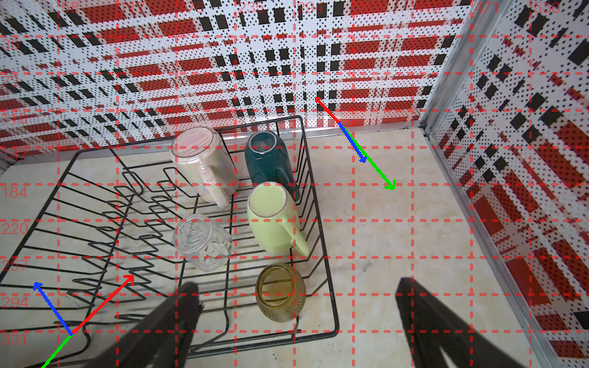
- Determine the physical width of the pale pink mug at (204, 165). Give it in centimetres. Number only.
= 8.4
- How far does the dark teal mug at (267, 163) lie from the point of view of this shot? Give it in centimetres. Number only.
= 33.9
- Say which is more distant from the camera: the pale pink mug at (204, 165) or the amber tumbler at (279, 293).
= pale pink mug
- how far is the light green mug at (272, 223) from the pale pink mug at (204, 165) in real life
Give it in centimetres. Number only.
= 15.1
